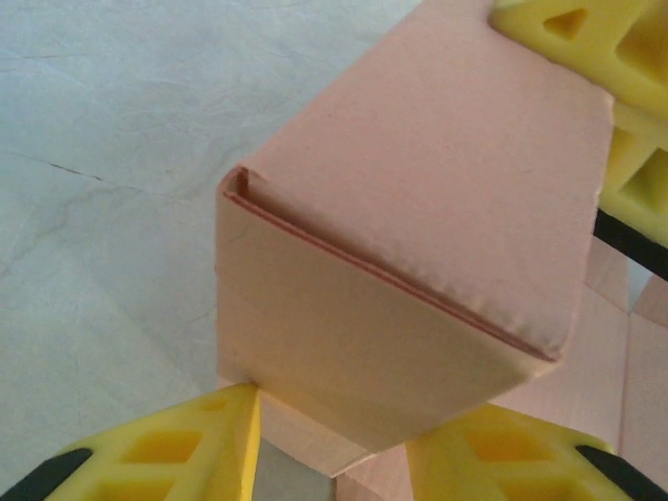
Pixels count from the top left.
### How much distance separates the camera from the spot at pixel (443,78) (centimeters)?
6.3 cm.

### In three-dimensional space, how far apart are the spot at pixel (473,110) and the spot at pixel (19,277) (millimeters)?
135 mm.

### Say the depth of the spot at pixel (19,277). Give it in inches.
4.9 in.

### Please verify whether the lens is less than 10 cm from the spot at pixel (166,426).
Yes.

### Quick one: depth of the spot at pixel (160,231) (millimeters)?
146 mm.

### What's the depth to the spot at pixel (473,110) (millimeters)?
60 mm.

